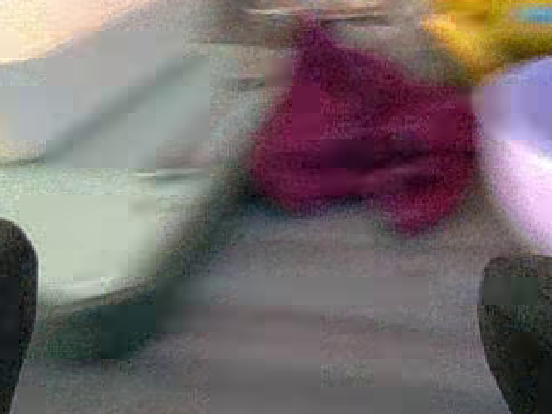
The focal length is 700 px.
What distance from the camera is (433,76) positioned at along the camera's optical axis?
36.4 centimetres

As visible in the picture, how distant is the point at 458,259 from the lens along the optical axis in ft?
0.896

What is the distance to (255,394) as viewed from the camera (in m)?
0.215

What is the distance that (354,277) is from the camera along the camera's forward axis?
0.870ft

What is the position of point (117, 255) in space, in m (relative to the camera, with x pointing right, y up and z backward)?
(-0.056, -0.017, -0.237)

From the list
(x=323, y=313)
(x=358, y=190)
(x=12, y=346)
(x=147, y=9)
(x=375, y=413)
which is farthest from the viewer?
(x=147, y=9)

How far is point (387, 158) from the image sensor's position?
0.302m

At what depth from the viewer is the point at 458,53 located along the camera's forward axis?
38.4cm

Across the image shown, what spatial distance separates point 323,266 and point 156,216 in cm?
6.8

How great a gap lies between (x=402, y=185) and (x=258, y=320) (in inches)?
3.65

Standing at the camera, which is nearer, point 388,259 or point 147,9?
point 388,259

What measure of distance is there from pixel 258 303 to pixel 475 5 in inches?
9.65

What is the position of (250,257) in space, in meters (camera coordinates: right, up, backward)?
(-0.011, -0.020, -0.276)

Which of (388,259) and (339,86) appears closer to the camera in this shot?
(388,259)

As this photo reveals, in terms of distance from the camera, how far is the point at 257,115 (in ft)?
1.056

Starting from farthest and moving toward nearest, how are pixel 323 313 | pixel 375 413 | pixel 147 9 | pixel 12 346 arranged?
pixel 147 9 → pixel 323 313 → pixel 375 413 → pixel 12 346

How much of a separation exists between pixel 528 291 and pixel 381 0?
1.335 ft

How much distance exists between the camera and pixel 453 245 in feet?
0.920

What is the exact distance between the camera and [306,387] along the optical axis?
0.217 m

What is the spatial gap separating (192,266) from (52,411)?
8.4 centimetres

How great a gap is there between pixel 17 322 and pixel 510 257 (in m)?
0.070

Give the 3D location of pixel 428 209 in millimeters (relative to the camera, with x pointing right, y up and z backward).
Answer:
(62, -1, -291)

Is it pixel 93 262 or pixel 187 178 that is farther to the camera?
pixel 187 178
